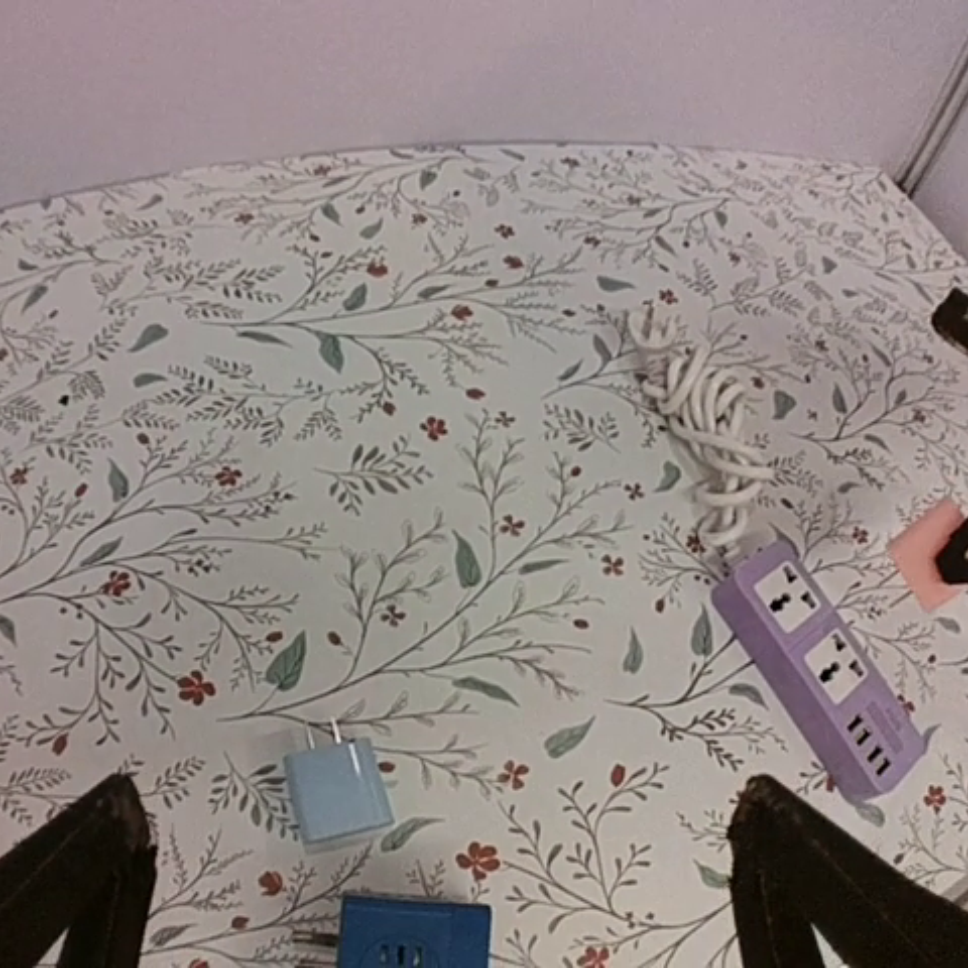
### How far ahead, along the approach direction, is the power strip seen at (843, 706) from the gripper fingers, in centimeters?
17.2 cm ahead.

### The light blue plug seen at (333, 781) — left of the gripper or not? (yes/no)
Yes.

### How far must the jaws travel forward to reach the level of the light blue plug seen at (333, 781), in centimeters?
Something like 13.7 cm.

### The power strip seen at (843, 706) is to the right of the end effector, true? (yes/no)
Yes.

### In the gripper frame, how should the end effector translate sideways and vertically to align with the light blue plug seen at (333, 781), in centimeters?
It's 4.7 cm left and 15.6 cm down.

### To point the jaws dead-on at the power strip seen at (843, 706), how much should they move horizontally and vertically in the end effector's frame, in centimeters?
Go 22.0 cm right and 16.1 cm down.

